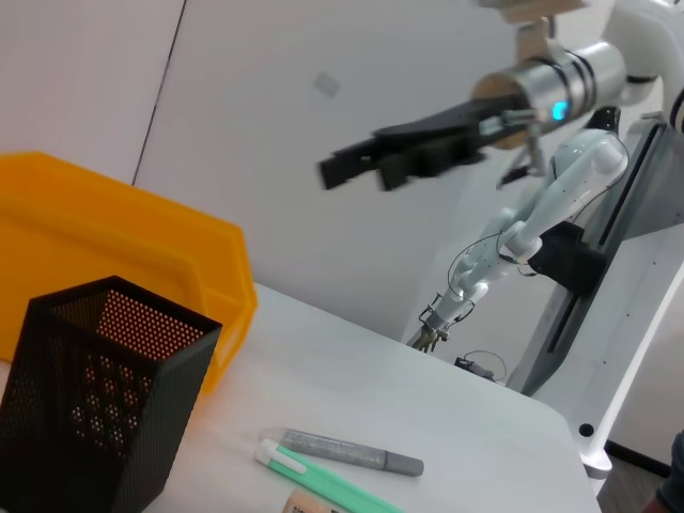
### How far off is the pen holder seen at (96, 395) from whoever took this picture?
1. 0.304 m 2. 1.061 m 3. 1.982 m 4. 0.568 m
1.

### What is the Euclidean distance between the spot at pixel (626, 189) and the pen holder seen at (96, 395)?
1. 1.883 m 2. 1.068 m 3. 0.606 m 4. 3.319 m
1.

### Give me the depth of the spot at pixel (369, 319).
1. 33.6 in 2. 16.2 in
1.

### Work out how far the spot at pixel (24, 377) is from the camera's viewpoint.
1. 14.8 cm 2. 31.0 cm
2.

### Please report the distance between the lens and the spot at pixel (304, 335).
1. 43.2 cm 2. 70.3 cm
2.

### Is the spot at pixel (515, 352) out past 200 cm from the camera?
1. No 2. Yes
2.

